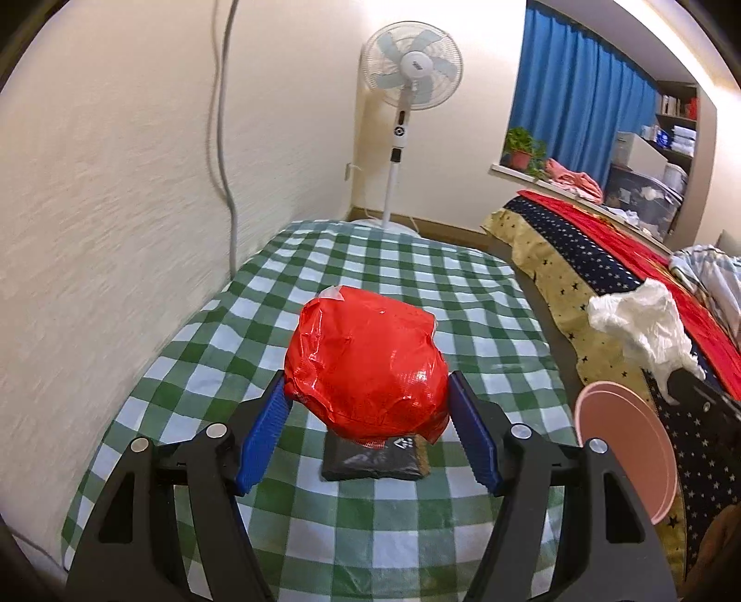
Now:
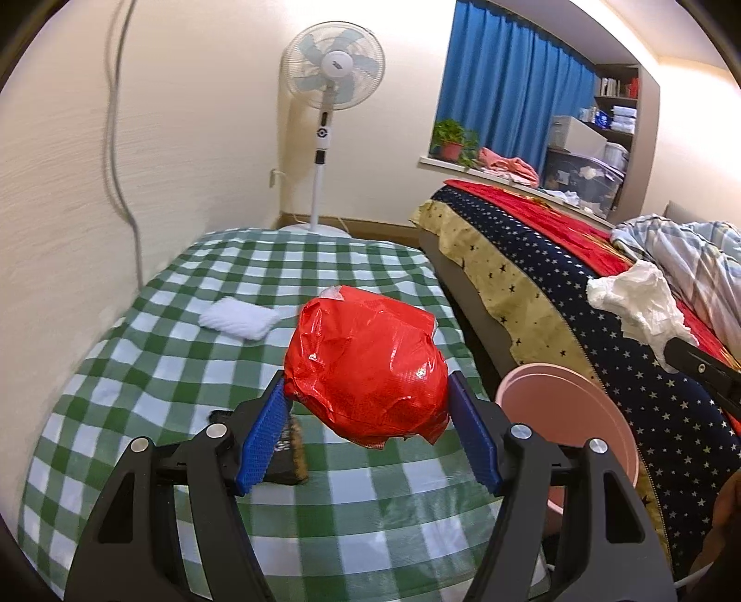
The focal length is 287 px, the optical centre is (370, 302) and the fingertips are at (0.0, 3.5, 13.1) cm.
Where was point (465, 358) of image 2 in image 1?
[552, 370]
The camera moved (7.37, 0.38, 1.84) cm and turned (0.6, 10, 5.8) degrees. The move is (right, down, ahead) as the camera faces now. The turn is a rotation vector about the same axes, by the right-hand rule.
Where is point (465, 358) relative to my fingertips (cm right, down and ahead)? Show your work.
Same point in image 1: (552, 370)
Lens distortion: too large to triangulate
Depth ≈ 32.1 cm
Right of the camera ≈ 11.1 cm
Down from the camera ≈ 6.6 cm
From the fingertips = (right, down, depth) − fingertips = (11.1, 6.6, 32.1) − (0.0, 3.5, 13.1) = (11.1, 3.1, 19.0) cm
Would closing now pinch that exact spot? no
